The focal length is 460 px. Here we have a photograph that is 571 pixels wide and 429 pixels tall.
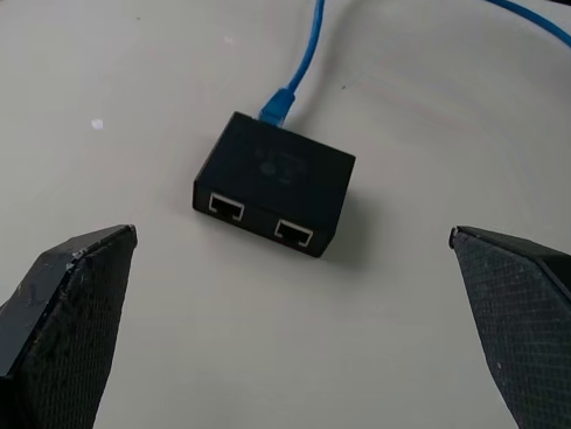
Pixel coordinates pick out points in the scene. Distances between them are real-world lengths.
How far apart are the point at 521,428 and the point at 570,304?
2.5cm

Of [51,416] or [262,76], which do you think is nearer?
[51,416]

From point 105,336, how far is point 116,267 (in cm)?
1.3

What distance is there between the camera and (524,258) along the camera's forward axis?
79mm

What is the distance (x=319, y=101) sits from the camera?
0.768 ft

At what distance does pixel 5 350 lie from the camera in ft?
0.18

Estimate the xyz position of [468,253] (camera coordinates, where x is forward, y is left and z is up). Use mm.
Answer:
(98, -38, -8)

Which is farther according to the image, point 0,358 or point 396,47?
point 396,47

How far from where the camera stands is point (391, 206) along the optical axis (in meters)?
0.20

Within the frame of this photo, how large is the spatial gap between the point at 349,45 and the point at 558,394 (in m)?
0.23

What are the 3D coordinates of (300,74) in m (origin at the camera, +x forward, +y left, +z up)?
(0.233, -0.007, 0.071)

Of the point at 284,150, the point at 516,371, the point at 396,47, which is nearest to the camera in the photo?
the point at 516,371

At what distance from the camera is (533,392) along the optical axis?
0.08 meters

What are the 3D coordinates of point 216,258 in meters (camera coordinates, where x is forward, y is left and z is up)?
(0.172, 0.026, -0.017)

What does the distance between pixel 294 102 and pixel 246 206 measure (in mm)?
82

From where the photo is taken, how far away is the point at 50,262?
0.228ft

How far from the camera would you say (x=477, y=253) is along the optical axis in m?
0.09

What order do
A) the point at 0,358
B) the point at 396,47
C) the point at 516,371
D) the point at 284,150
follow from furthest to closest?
1. the point at 396,47
2. the point at 284,150
3. the point at 516,371
4. the point at 0,358

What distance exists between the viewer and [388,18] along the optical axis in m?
0.29

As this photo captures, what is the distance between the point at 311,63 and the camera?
25.1cm

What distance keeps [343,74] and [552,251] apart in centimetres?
19.0

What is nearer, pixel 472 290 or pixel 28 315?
pixel 28 315
